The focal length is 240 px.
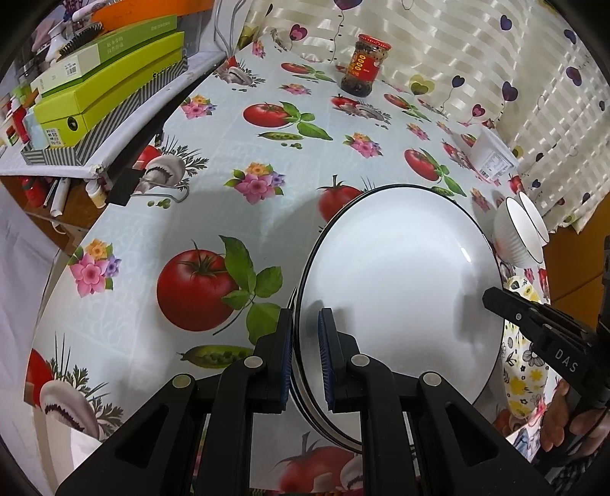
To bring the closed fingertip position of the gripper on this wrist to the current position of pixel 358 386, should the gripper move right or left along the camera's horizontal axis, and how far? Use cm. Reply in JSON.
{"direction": "right", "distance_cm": 1.9}

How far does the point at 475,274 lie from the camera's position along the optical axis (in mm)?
159

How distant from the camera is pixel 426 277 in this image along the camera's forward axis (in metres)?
0.159

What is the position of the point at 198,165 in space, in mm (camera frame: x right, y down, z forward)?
(-113, -98, 222)

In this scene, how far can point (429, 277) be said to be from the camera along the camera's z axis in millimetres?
159

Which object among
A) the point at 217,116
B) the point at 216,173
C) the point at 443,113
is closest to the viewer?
the point at 216,173

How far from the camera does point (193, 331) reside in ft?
0.511

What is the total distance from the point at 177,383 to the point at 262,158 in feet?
0.782

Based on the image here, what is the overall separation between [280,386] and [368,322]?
8.8cm

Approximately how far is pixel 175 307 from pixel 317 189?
0.178 m

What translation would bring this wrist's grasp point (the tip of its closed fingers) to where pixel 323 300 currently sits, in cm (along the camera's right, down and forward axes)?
(1.2, -0.9, 0.2)

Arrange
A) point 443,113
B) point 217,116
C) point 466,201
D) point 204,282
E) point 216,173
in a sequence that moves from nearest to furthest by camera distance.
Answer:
point 204,282
point 216,173
point 217,116
point 466,201
point 443,113

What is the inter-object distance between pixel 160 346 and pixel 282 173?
20.2 centimetres

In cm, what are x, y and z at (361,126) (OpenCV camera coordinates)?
(9.3, -20.7, 32.5)

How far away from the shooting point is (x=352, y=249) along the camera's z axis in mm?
144

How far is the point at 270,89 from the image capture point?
32.6 cm

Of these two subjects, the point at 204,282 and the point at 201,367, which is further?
the point at 204,282

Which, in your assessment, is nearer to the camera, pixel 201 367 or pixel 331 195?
pixel 201 367

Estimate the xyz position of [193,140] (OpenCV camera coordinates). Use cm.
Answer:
(-13.4, -14.0, 23.7)

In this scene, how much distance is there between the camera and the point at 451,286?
0.161m

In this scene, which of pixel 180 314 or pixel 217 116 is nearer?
pixel 180 314

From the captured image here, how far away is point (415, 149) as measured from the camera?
0.337 m

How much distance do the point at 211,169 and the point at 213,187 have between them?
1.02 inches

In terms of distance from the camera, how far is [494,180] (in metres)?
0.377

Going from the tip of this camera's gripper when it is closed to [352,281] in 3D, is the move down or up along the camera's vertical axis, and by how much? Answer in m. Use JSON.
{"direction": "up", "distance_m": 0.019}

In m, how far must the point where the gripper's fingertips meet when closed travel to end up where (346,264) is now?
0.042

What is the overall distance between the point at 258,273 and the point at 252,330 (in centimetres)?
4.6
